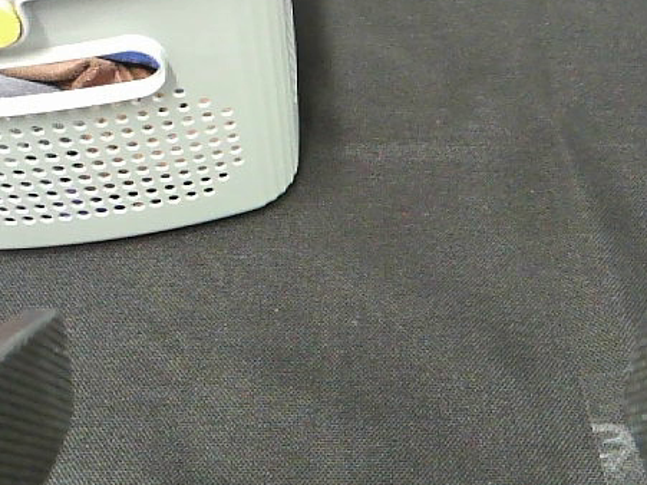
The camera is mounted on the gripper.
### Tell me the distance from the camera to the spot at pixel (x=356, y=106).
Somewhere near 49.7 centimetres.

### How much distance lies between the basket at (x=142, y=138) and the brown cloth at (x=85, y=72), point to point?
Close to 4.3 centimetres.

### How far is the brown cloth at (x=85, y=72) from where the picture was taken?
Somewhere near 35.0 centimetres.

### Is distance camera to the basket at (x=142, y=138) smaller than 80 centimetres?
yes

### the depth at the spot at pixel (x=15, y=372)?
That's 10.5 centimetres.

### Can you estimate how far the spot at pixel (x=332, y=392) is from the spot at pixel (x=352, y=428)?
2.1 centimetres or so.

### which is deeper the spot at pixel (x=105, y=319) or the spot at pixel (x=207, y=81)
the spot at pixel (x=105, y=319)

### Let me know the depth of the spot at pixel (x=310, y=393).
I'd say 38.2 centimetres.

